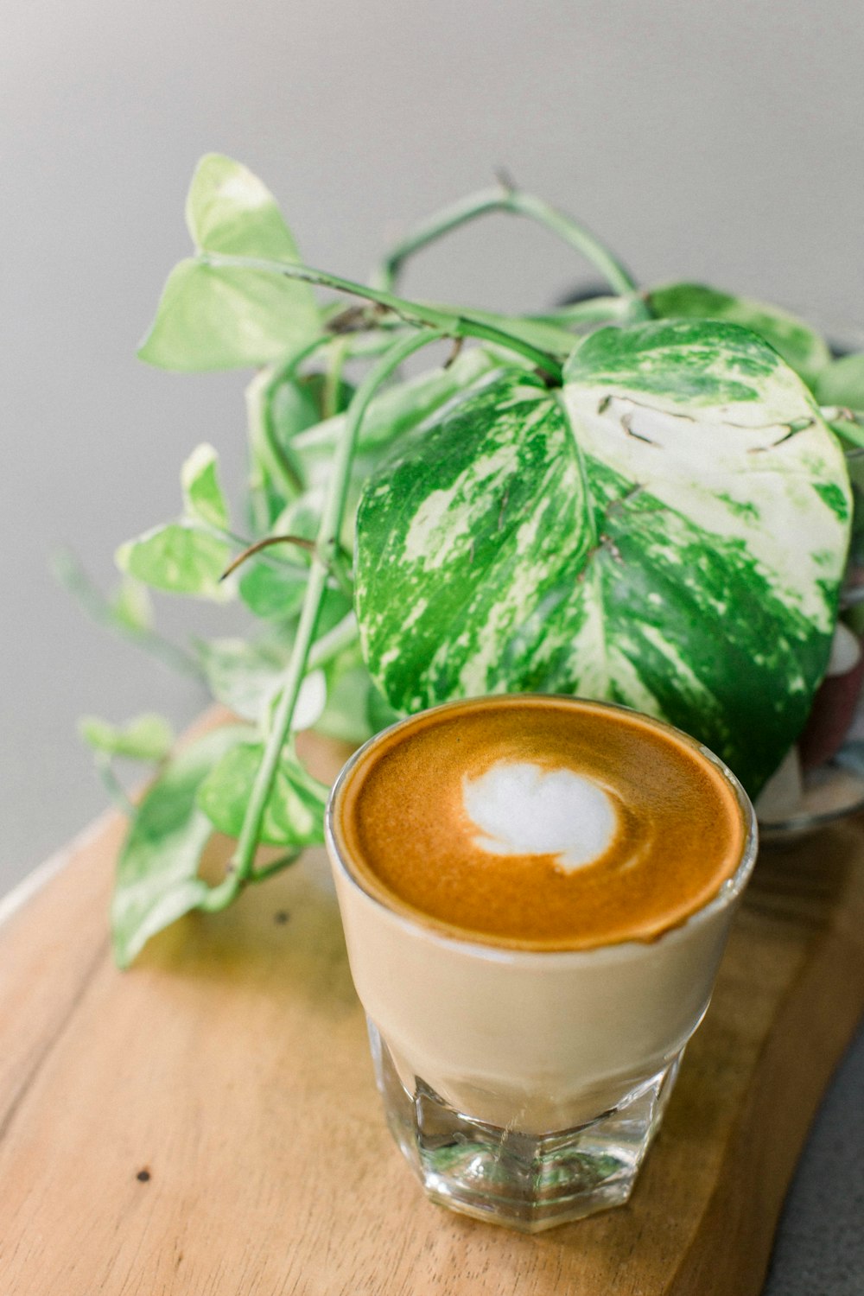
I'd like the real length of the coffee in glass, please. (in millimeters) 94
Width across the large green and white leaf located at (617,539), please. (in millimeters) 99
Hey, how wide's the coffee in glass (millimeters)? 67
For this image, determine the depth of the glass cup. (in millimeters) 254
